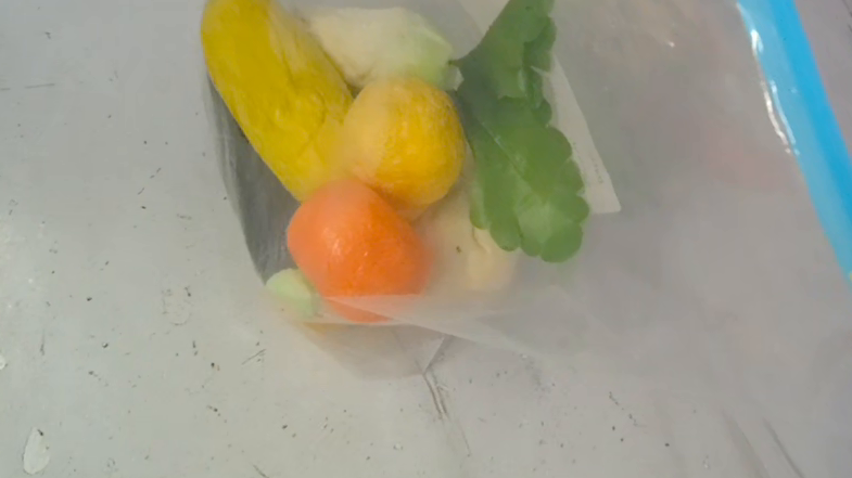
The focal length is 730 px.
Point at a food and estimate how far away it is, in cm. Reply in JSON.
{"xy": [278, 82], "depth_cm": 33.1}
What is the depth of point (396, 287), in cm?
34.6
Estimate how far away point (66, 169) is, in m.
0.389
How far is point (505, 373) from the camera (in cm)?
41.4
